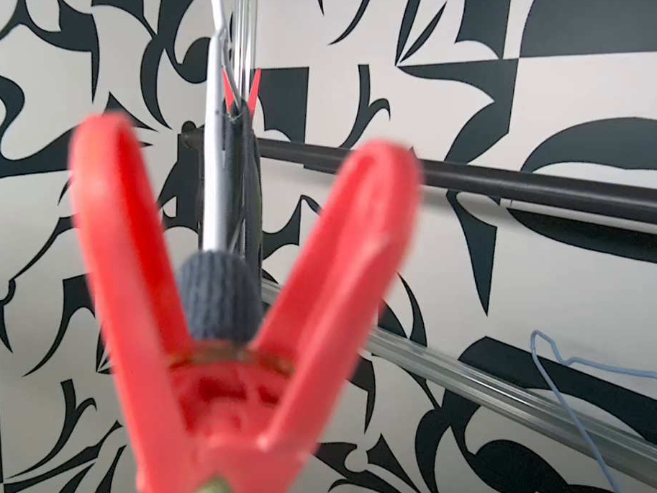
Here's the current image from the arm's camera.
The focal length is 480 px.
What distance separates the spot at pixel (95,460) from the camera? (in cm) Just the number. 85.3
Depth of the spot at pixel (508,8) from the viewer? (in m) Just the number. 0.610
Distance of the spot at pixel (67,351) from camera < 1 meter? yes
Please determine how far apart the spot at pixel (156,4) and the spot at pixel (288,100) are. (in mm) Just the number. 269
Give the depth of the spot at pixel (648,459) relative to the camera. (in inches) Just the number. 24.0
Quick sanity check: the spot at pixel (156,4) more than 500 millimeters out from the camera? yes
